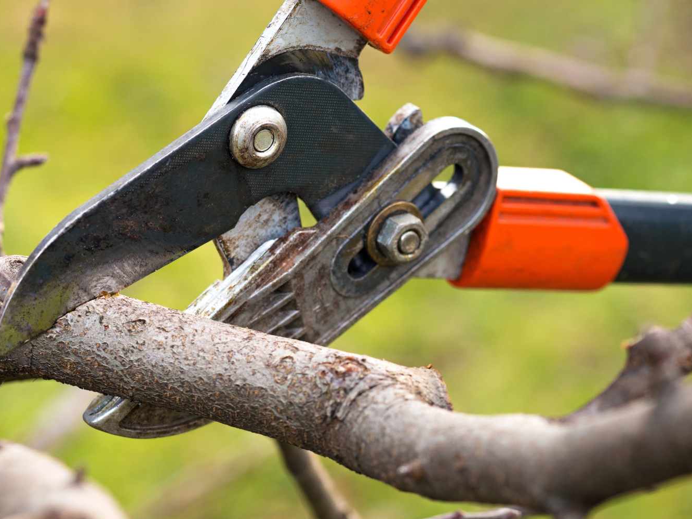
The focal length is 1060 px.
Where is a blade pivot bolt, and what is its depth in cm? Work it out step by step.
Position in the image: (397, 235)
Edges: (380, 264), (413, 204)
Apparent span = sqrt((413 - 380)**2 + (264 - 204)**2) = 68 px
True span ~ 2.0 cm
Depth = focal length * true span / apparent span = 1060 * 2.0 / 68 = 31.2 cm
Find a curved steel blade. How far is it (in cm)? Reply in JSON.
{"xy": [190, 201], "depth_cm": 28.7}
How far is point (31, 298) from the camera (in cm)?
27.1
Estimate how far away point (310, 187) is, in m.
0.309
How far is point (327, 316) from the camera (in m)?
0.319
